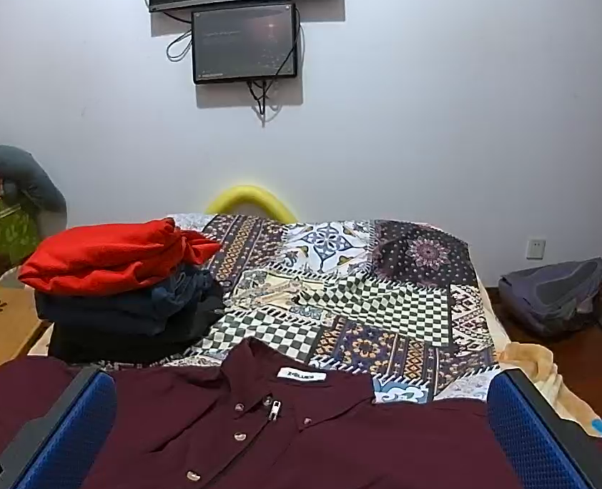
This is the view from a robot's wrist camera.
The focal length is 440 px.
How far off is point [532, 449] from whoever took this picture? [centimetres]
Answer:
8.3 centimetres or so.
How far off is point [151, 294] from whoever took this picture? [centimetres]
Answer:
57.9 centimetres or so.
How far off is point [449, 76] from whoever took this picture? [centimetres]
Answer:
155.2 centimetres or so.
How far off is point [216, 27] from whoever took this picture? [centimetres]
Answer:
146.4 centimetres or so.
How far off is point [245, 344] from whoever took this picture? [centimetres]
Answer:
54.1 centimetres or so.
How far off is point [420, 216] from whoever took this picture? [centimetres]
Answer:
175.5 centimetres or so.
